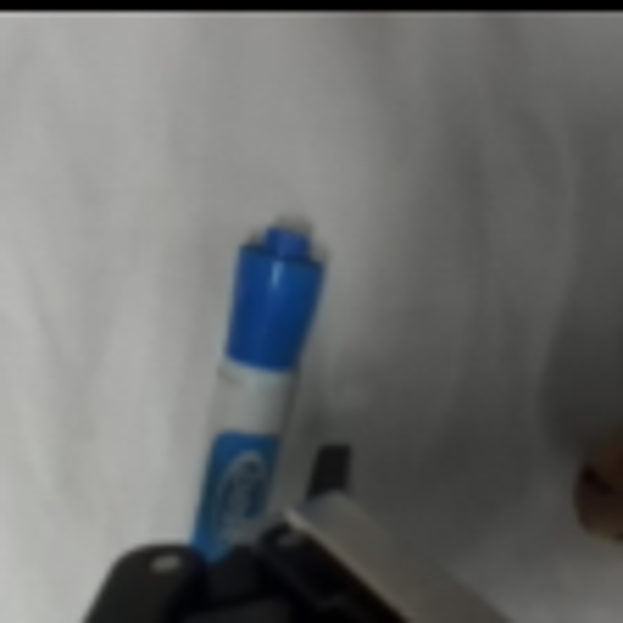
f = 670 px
Say whether the point at (264, 559) sits closer to the lens than the blue pen located at (264, 386) does. Return a boolean.
Answer: True
distance camera the point at (564, 381)
Answer in metres. Tell me briefly.
Answer: Approximately 0.159 m.
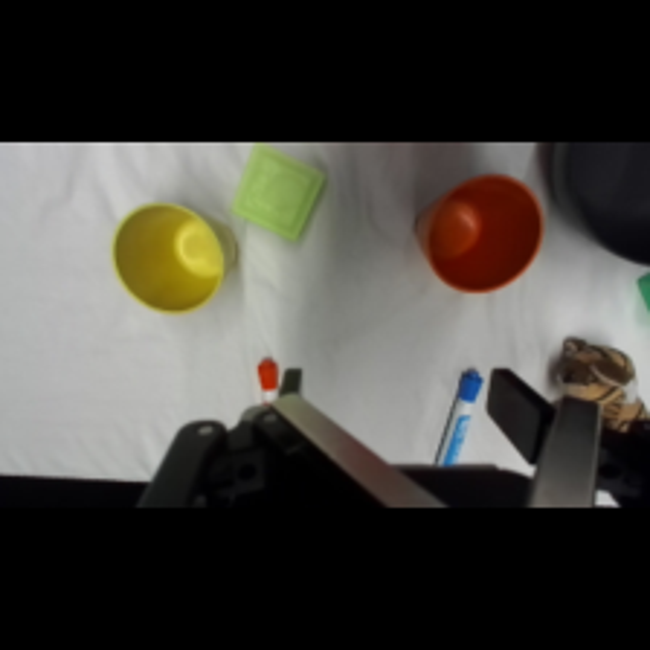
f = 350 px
Say whether the yellow cup located at (172, 256) sits closer to the lens than the green block located at (282, 192) does. Return a boolean.
Answer: False
distance camera the blue pen located at (462, 413)
Answer in metres. Tell me briefly.
Answer: Approximately 0.368 m.
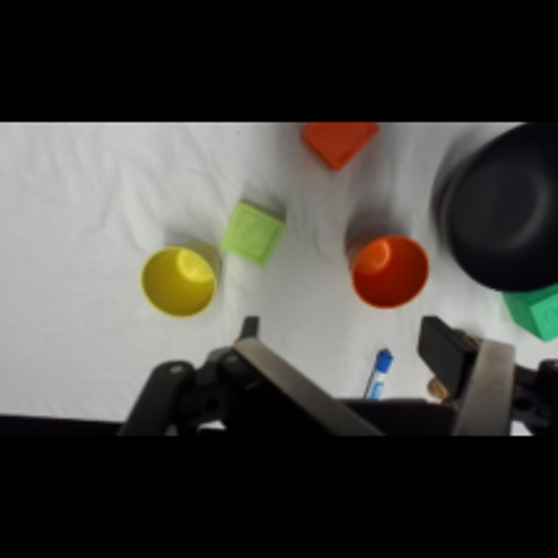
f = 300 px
distance camera the white counter located at (75, 250)
Answer in metres. Tell me briefly.
Answer: Approximately 0.392 m.
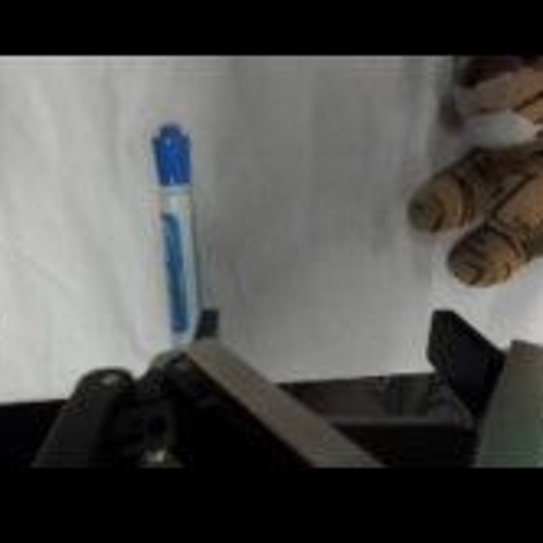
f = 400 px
distance camera the blue pen located at (175, 230)
Answer in metres. Tell me briefly.
Answer: Approximately 0.213 m.
